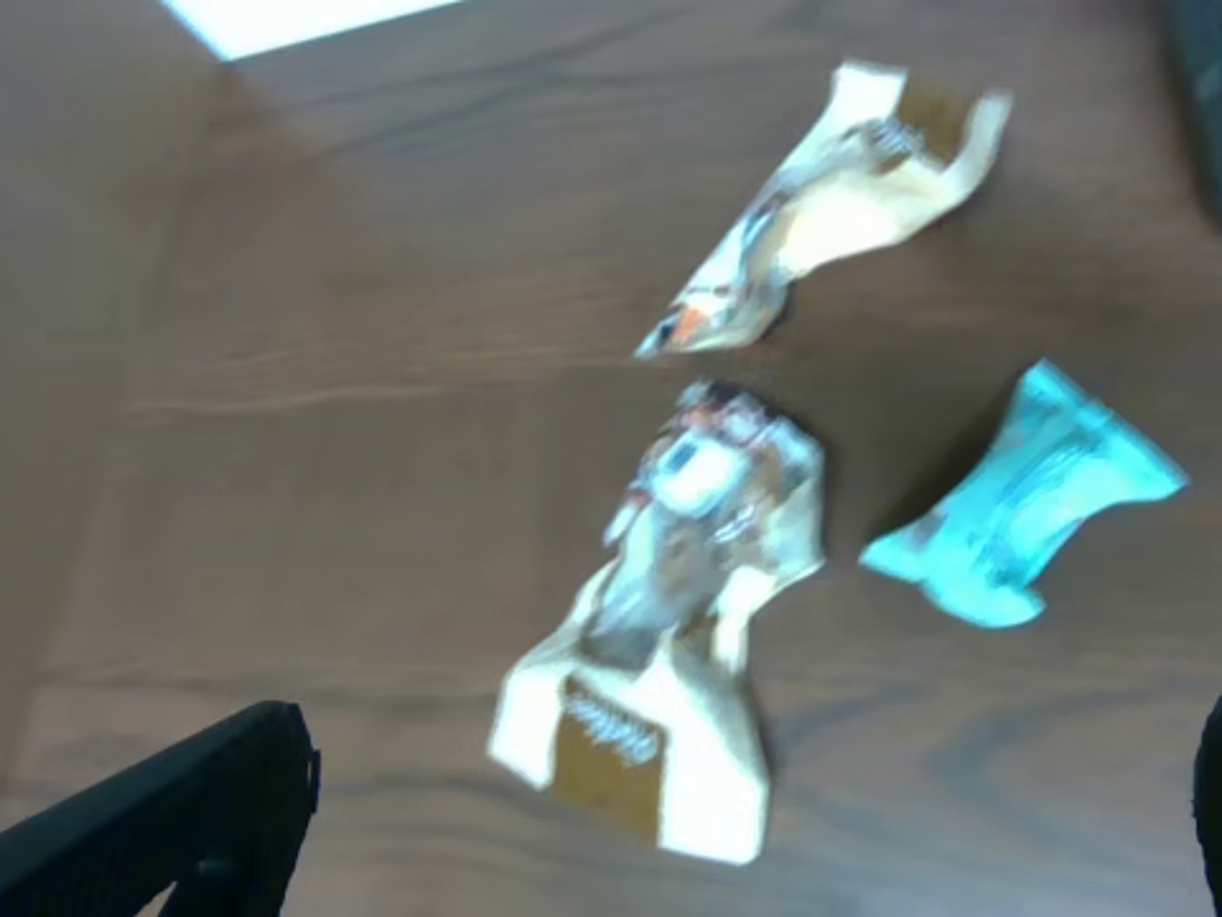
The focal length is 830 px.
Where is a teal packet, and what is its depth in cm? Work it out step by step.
Position in the image: (1067, 467)
Edges: (942, 607), (1117, 415)
Span in the image = sqrt((1117 - 942)^2 + (607 - 415)^2) = 260 px
Actual span: about 12.3 cm
Depth = focal length * actual span / span in the image = 830 * 12.3 / 260 = 39.3 cm
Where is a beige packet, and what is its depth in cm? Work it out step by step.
Position in the image: (627, 734)
Edges: (618, 820), (731, 389)
Span in the image = sqrt((731 - 618)^2 + (820 - 389)^2) = 446 px
Actual span: about 21.7 cm
Depth = focal length * actual span / span in the image = 830 * 21.7 / 446 = 40.4 cm
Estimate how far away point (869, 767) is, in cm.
38.1
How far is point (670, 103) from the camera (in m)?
0.557
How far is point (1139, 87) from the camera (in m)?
0.455
